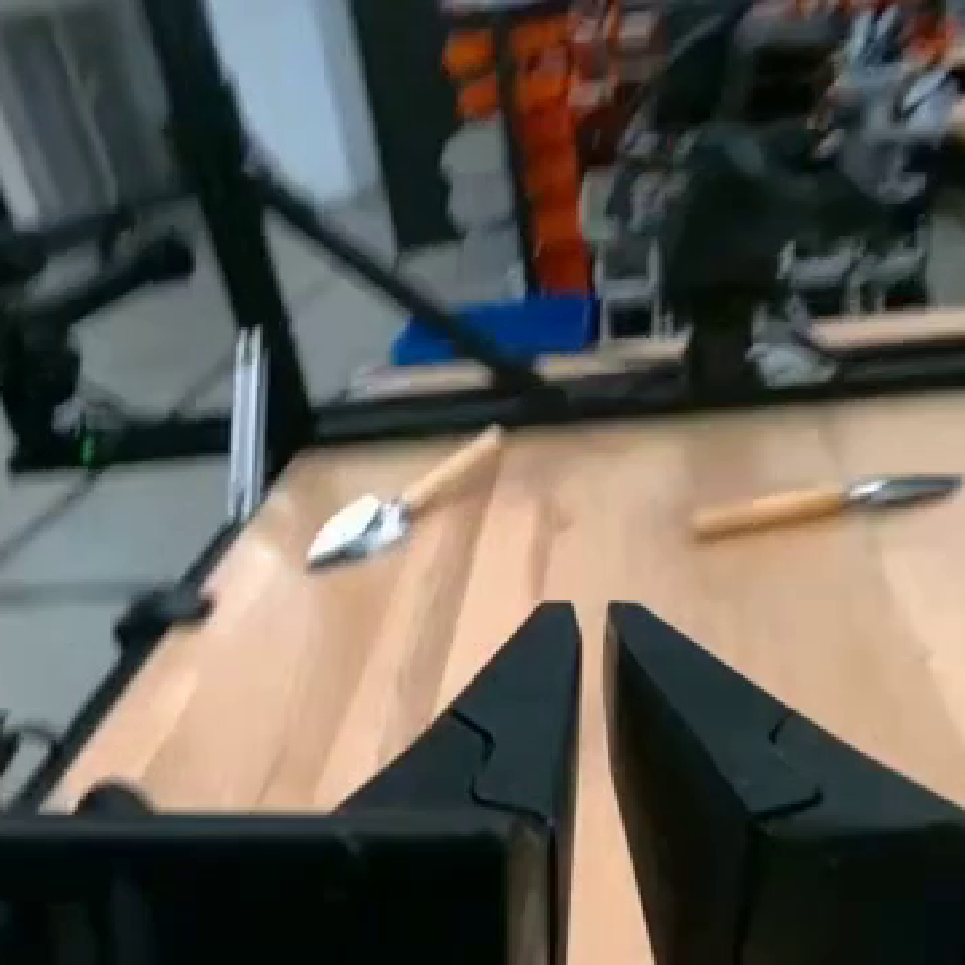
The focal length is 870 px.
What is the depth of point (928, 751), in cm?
34.8
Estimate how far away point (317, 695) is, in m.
0.436
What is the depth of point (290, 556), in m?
0.567
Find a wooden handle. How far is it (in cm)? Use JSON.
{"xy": [808, 505], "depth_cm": 51.1}
